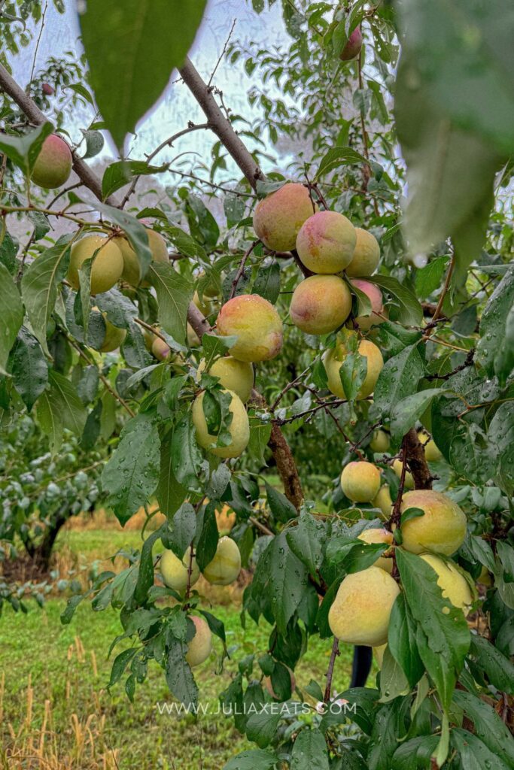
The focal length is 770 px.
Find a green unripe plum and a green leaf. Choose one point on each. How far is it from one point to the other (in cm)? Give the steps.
Green unripe plum: pixel (363, 607), depth ≈ 46.5 cm
Green leaf: pixel (435, 623), depth ≈ 42.6 cm
Gap in the image plane ≈ 3.4 cm
Depth gap = 46.5 - 42.6 = 3.9 cm
Distance = √(gap in the image plane² + depth gap²) = √(3.4² + 3.9²) = 5.2 cm
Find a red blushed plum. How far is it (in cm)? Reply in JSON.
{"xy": [282, 216], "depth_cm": 56.0}
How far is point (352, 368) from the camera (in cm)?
50.1
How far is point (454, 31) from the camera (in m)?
0.182
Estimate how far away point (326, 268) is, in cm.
53.0
